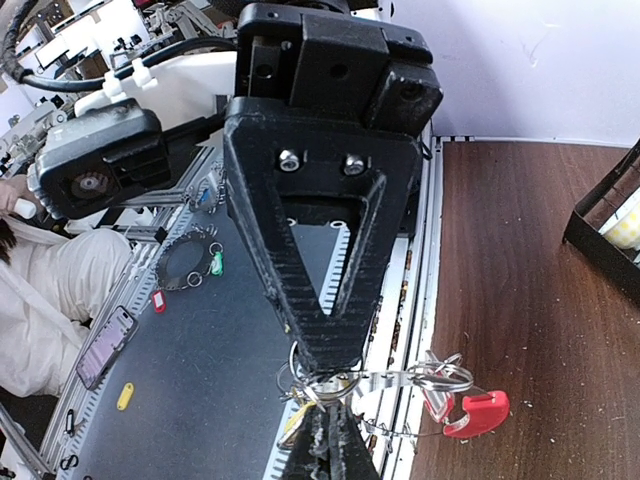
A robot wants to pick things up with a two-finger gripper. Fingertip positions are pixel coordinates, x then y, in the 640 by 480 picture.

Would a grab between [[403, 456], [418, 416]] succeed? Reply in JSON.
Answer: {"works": true}

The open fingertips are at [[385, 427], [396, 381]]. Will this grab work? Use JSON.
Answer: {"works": false, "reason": "misses"}

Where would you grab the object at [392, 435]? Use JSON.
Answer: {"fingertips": [[390, 448], [398, 423]]}

